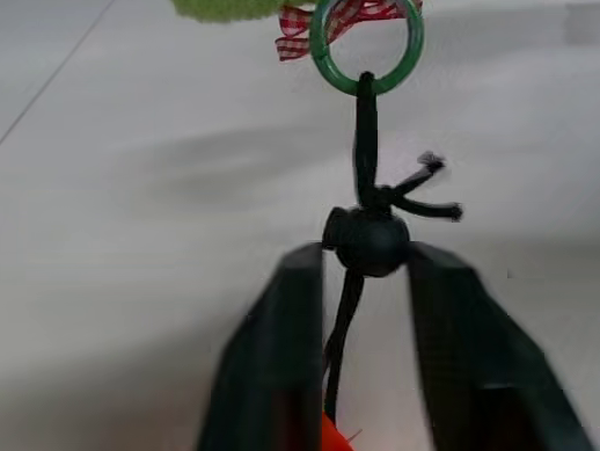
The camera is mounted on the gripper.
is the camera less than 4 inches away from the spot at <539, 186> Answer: No
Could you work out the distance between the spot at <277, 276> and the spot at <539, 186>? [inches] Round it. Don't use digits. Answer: Five inches
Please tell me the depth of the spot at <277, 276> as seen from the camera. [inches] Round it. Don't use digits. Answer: Three inches
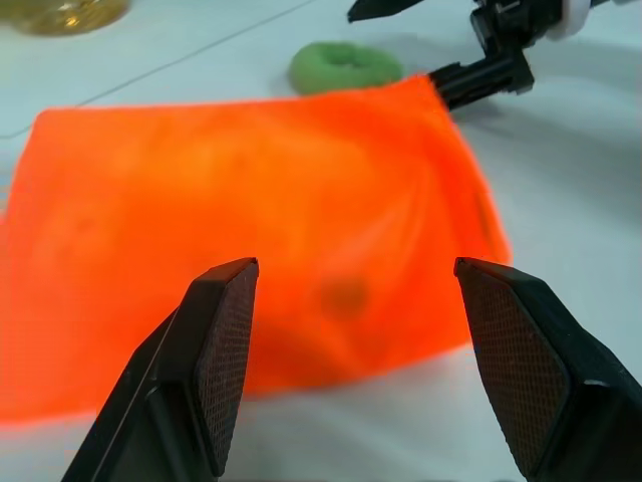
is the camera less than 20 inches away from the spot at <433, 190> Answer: Yes
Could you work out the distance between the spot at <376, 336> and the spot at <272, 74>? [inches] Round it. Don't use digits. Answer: Eight inches
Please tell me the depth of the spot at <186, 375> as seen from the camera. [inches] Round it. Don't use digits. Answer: Two inches
